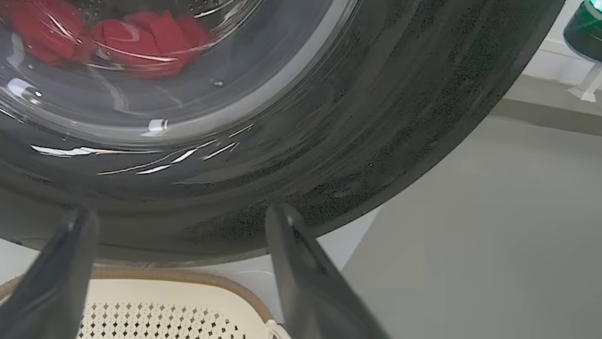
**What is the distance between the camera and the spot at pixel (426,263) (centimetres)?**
88.4 centimetres, roughly.

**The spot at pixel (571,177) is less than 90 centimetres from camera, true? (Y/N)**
N.

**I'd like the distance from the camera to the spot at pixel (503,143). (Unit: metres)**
1.452 metres or so.

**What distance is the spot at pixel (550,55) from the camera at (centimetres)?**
Its depth is about 148.9 centimetres.

